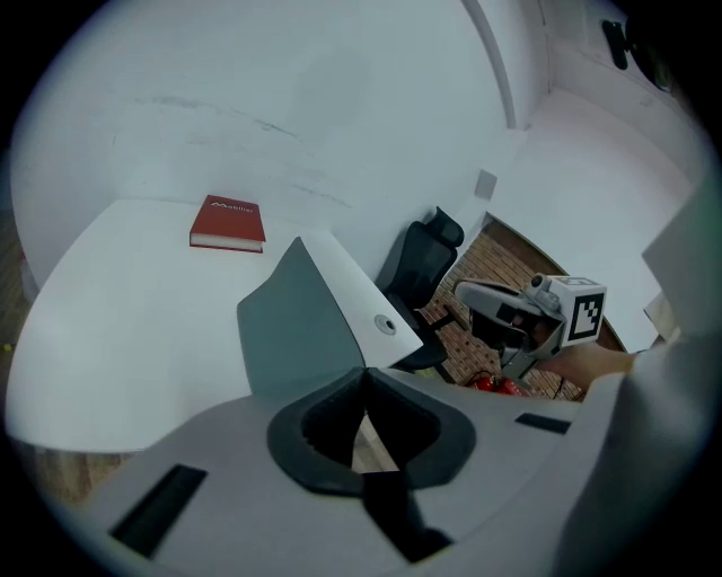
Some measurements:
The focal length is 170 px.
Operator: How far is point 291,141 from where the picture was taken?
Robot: 0.403 metres
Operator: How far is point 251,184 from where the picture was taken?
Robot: 0.432 metres
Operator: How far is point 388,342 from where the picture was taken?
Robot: 0.373 metres
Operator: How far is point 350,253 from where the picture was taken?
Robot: 0.897 metres
